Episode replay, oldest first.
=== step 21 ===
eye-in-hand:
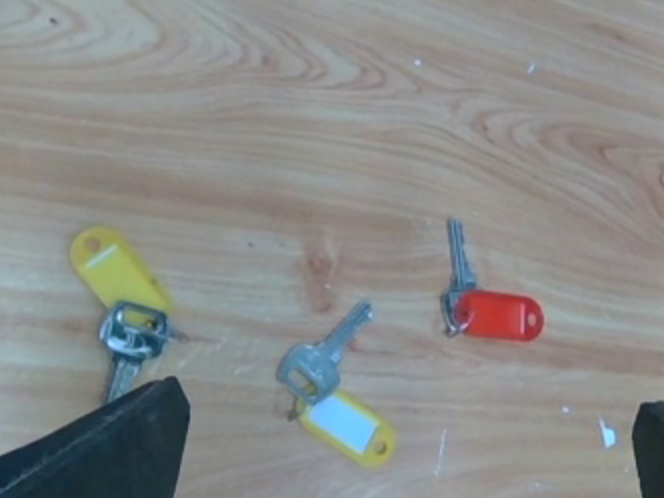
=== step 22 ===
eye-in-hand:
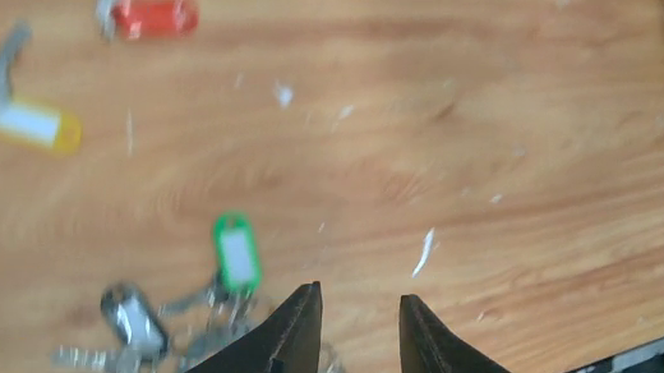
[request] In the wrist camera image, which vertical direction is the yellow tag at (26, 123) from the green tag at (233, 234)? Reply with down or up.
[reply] Up
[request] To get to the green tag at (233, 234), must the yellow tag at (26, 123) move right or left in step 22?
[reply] Right
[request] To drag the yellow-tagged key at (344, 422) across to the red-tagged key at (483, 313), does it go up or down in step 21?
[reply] Up
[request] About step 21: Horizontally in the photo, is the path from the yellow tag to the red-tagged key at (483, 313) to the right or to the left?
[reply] Right
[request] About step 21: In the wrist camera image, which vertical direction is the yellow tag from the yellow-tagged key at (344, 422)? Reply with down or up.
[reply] Up
